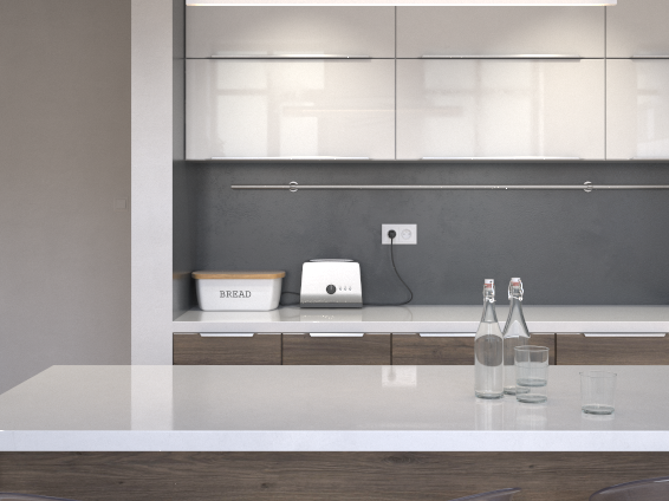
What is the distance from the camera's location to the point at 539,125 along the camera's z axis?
4077 millimetres

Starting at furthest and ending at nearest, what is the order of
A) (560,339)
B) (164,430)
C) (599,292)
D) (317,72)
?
1. (599,292)
2. (317,72)
3. (560,339)
4. (164,430)

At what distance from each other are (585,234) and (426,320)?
96 cm

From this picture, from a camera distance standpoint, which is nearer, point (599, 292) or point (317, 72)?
point (317, 72)

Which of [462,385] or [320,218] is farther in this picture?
[320,218]

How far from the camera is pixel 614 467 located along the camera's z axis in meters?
2.24

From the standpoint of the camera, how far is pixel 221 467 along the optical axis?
226 centimetres

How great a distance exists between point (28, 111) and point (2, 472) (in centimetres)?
370

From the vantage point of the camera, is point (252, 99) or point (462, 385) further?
point (252, 99)

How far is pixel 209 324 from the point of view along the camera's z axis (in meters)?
3.86

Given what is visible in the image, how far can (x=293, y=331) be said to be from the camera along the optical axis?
3.85m

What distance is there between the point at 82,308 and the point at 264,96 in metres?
2.13

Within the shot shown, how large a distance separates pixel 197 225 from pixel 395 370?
1.88 m

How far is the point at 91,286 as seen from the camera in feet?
18.6

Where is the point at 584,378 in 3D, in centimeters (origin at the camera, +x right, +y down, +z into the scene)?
(52, 27, 219)

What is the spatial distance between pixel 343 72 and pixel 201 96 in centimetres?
56

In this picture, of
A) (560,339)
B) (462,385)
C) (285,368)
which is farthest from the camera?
(560,339)

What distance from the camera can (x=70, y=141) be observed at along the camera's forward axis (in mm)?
5630

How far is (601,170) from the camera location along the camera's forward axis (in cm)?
440

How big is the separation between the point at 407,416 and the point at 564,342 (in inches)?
70.6

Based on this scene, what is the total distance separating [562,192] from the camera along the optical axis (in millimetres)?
4406

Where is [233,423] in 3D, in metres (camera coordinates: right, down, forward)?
(-0.20, 0.35, 2.12)

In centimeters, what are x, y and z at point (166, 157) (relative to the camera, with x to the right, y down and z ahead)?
(-62, -34, 383)
